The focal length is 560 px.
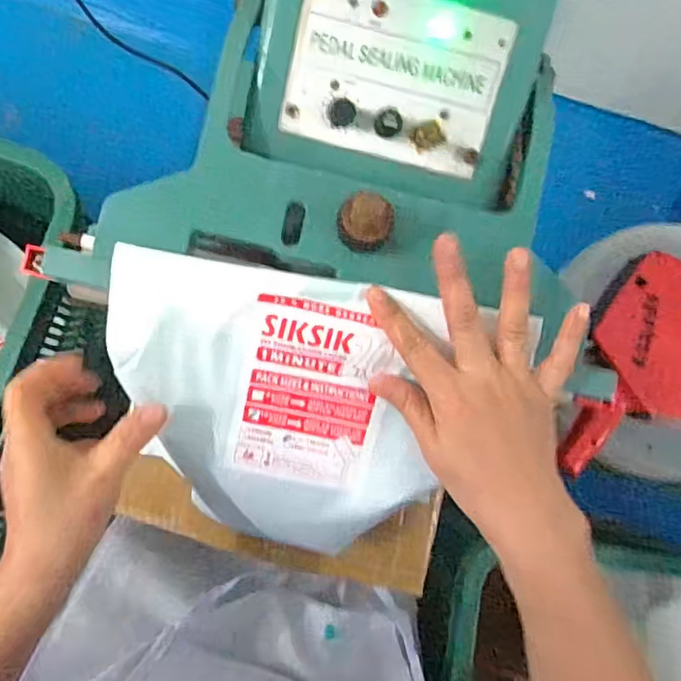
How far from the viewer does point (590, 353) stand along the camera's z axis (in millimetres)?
578

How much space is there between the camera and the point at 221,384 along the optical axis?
0.352 m

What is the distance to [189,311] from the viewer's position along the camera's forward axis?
33.0 centimetres

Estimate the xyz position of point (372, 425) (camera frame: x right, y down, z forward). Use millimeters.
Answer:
(21, 57, 374)

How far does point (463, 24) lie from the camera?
1.143 ft

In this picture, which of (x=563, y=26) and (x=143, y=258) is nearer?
(x=143, y=258)

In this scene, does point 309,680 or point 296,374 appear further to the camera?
point 309,680

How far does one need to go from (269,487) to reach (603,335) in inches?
14.32

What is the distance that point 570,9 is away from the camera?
50.41 inches

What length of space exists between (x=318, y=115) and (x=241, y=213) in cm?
8.5

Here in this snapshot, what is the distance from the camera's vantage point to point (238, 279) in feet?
1.085

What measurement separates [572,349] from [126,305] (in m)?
0.256

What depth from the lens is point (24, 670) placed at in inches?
15.65

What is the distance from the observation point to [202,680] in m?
0.414

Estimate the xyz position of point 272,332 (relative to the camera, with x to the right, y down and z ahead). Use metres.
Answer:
(-0.042, -0.004, 0.341)

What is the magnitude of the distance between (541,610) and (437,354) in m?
0.152

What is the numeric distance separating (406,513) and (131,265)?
318 millimetres

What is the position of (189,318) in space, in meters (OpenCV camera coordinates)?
(-0.089, -0.013, 0.332)

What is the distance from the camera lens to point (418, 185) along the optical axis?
37.5 centimetres

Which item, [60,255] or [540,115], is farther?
[540,115]

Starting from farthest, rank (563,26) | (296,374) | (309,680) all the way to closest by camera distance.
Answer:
(563,26) > (309,680) > (296,374)

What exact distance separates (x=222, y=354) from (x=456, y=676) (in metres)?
0.354

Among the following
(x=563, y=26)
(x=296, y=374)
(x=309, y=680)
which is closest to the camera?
(x=296, y=374)
